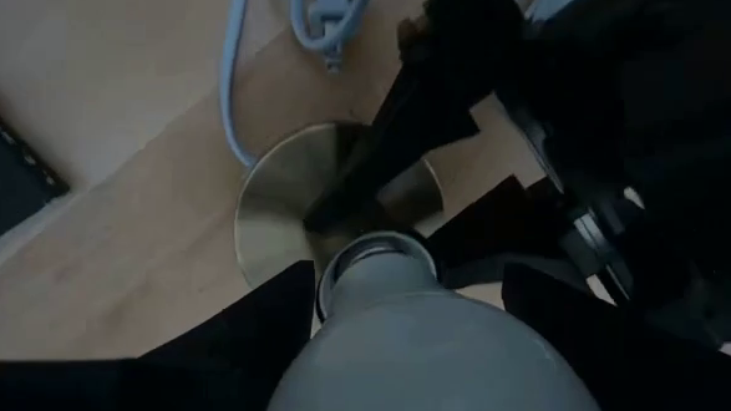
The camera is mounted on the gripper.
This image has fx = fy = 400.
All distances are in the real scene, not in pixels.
As the crow flies, the spot at (42, 321) to the spot at (228, 75) is 13.5 cm.
From where the picture was taken, the spot at (137, 171) is about 17.1 cm away.
From where the picture was taken, the spot at (60, 56) is about 15.5 cm away.
The spot at (142, 153) lies at roughly 17.0 cm from the camera.
The real-world distance between the spot at (240, 193) and the spot at (60, 56) is approximately 8.5 cm.
From the lens, the spot at (228, 75) is about 17.0 cm away.
Measured from the camera, the spot at (240, 193) is 17.9 cm away.
Seen from the camera, the spot at (42, 321) lies at a depth of 17.6 cm.
